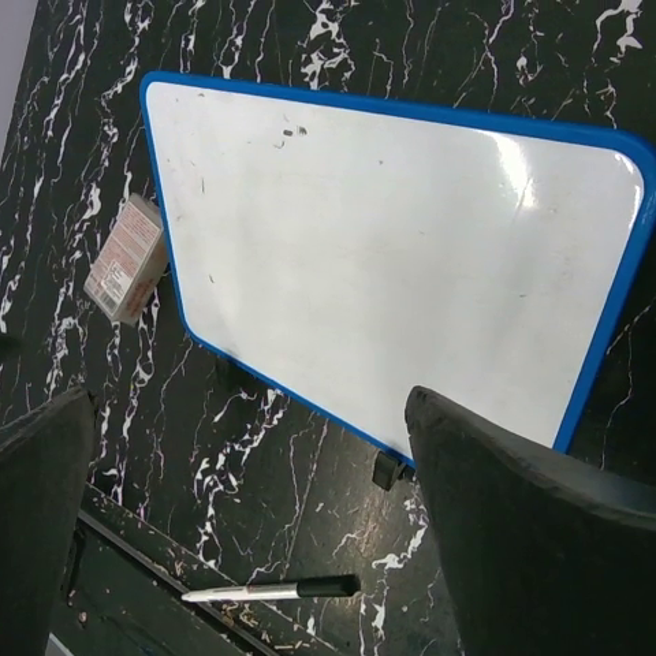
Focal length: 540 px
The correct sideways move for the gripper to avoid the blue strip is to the left.
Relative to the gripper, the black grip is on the right.
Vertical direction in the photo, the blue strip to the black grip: down.
